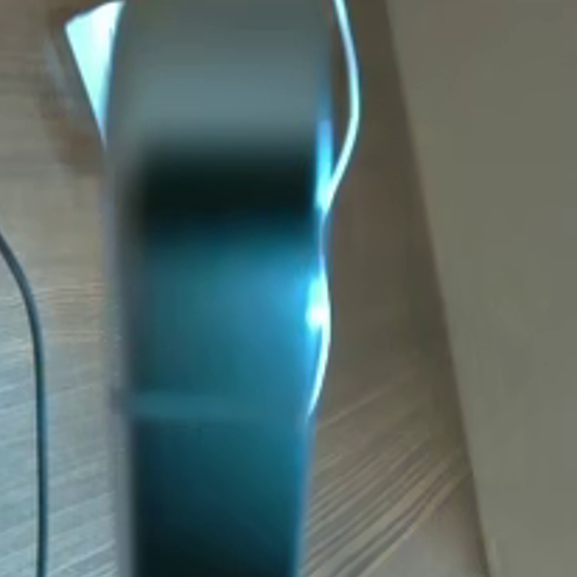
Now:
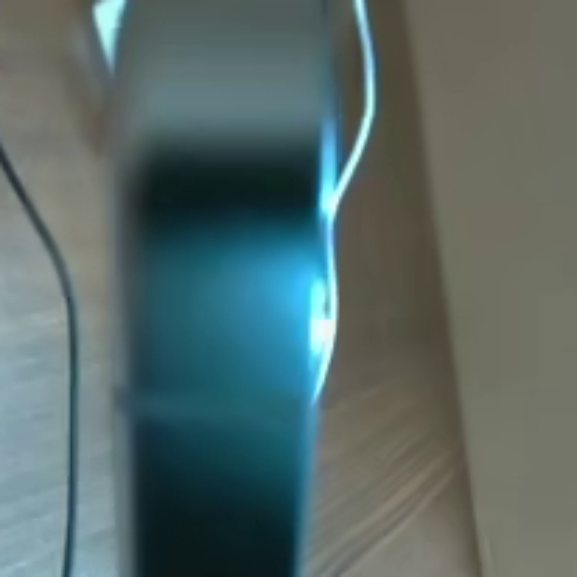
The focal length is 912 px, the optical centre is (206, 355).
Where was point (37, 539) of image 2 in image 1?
[26, 569]
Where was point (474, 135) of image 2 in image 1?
[464, 136]
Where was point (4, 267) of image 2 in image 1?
out of view
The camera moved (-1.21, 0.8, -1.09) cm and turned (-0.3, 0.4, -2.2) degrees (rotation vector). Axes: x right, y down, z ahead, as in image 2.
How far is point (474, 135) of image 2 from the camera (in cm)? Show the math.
Match in image 1: (464, 136)
Lens distortion: small
With the camera's turn undone = (464, 136) rotated by (0.3, -0.4, 2.2) degrees = (466, 141)
Parallax in x = 466 - 474 = -8 px, too small to triangulate
Depth by eye ≈ 91.1 cm
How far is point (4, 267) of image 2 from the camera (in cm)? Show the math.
Match in image 1: out of view, so can't triangulate
Depth by eye ≈ 50.5 cm
